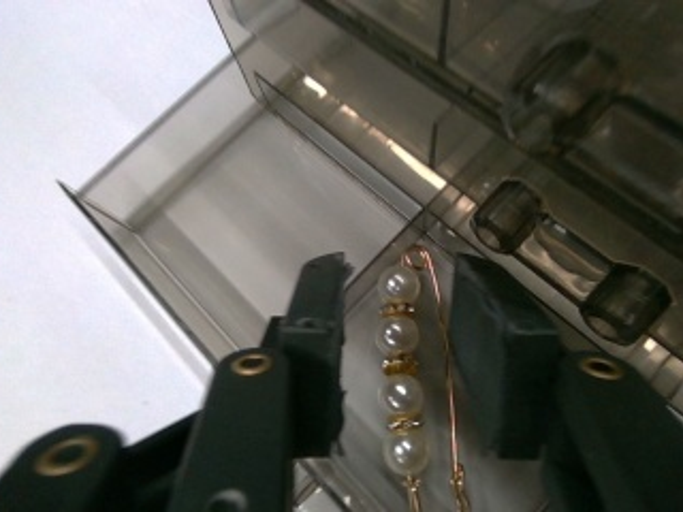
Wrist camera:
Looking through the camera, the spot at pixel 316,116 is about 16.0 centimeters away.
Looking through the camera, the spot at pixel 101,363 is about 14.4 centimeters away.
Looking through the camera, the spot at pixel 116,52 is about 18.9 centimeters away.
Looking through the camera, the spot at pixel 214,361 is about 13.6 centimeters away.
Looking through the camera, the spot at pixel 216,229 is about 15.3 centimeters away.
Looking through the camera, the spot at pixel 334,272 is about 9.4 centimeters away.
